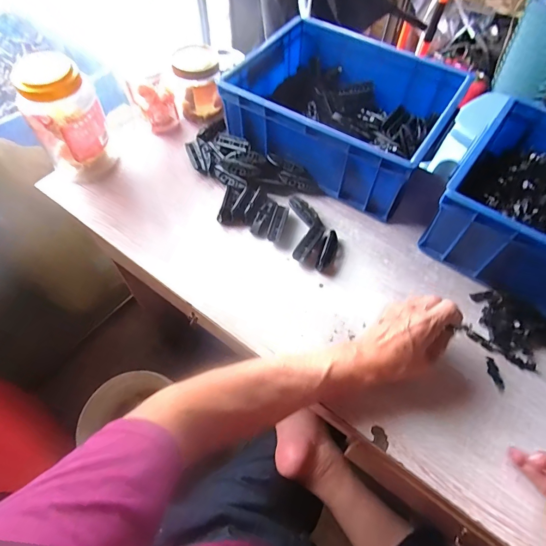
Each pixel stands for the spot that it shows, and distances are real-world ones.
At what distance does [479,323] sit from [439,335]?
0.123 m

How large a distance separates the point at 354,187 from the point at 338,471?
44.6cm

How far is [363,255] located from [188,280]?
0.883 ft

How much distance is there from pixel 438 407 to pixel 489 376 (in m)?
0.083

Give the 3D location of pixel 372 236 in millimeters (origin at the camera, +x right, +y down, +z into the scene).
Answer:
(159, -59, 579)

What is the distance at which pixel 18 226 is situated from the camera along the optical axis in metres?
0.936

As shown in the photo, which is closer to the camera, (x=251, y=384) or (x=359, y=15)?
(x=251, y=384)

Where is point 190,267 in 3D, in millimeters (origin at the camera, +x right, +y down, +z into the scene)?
(-124, -8, 543)

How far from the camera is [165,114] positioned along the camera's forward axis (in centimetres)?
67.4

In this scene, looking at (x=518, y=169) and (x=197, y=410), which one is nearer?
(x=197, y=410)

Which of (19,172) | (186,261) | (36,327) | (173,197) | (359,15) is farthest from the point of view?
(359,15)

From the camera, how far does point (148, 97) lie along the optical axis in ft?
2.045

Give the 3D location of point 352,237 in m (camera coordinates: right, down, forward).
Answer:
(0.126, -0.057, 0.573)

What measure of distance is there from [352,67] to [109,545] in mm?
768

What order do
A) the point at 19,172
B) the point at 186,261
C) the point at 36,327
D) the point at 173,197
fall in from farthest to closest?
the point at 36,327 > the point at 19,172 > the point at 173,197 > the point at 186,261

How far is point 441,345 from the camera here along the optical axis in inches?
16.80

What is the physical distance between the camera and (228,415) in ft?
1.208

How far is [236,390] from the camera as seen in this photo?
0.374 meters

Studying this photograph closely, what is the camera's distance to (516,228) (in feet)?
1.427

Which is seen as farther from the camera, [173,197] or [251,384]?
[173,197]

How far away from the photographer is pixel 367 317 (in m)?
0.502

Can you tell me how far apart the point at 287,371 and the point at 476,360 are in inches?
10.33

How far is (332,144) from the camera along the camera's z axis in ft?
1.758
